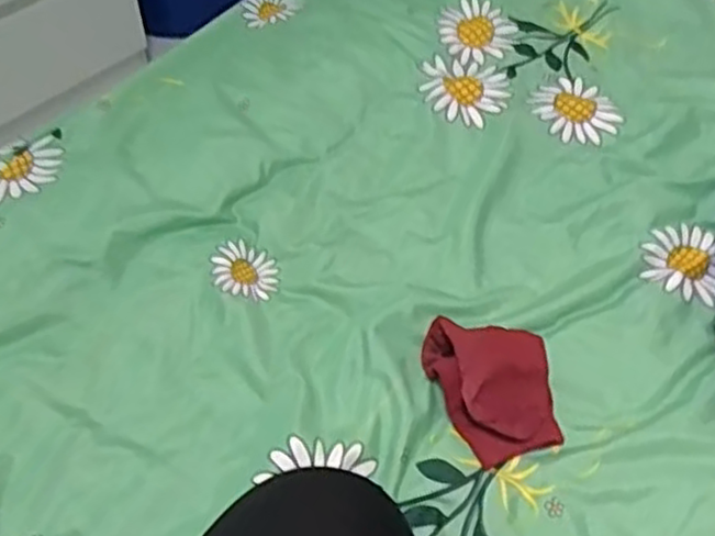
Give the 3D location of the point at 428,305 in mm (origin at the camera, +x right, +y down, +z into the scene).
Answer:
(59, 31, 651)

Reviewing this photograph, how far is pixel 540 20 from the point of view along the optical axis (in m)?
0.899

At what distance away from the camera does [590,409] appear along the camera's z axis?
0.606 m

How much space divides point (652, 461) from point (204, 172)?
448 mm

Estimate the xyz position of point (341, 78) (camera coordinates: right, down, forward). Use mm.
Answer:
(-18, -197, 808)

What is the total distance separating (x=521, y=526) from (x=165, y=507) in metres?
0.248

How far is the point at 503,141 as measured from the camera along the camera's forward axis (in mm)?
771

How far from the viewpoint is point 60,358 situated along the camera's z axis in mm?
602

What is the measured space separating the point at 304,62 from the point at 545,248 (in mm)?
326

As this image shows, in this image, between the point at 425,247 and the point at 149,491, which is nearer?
the point at 149,491

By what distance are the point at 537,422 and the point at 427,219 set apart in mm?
215

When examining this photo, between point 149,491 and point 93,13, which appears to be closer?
point 149,491

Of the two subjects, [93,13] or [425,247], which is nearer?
[425,247]

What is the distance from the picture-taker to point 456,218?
0.713 m

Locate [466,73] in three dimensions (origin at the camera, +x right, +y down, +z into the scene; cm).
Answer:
(11.6, -20.9, 83.8)

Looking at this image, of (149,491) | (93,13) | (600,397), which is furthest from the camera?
(93,13)

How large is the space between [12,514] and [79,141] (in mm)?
370

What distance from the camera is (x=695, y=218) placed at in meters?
0.742

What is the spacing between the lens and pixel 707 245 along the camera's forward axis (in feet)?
2.299

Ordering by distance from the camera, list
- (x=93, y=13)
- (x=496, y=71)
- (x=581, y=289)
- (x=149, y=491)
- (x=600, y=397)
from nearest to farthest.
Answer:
(x=149, y=491) → (x=600, y=397) → (x=581, y=289) → (x=496, y=71) → (x=93, y=13)

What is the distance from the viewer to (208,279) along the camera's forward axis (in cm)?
66.3

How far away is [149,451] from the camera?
1.882 ft

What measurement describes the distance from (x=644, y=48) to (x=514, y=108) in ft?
0.639
